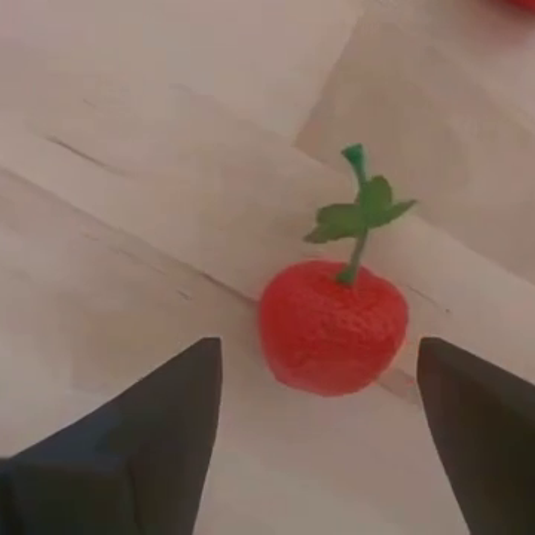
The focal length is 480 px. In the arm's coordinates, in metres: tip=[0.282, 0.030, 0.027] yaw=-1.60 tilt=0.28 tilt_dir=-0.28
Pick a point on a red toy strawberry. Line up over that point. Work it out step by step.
Red toy strawberry: pixel (333, 311)
Spot straight below the gripper: (317, 336)
Gap right in the picture ≈ 0.004 m
Gap up in the picture ≈ 0.006 m
Picture right, in the arm's axes = (cos(yaw), sin(yaw)) = (cos(-1.60), sin(-1.60)) = (-0.029, -1.000)
Picture up, in the arm's axes = (-sin(yaw), cos(yaw)) = (1.000, -0.029)
Move = gap right × picture right + gap up × picture up = 0.004 × (-0.029, -1.000) + 0.006 × (1.000, -0.029) = (0.006, -0.004) m
New position = tip + move = (0.282, 0.030) + (0.006, -0.004) = (0.288, 0.026) m
Length of the move = √(0.006² + (-0.004)²) = 0.007 m
Already lined up (within 0.02 m)? 0.007 < 0.02, so yes
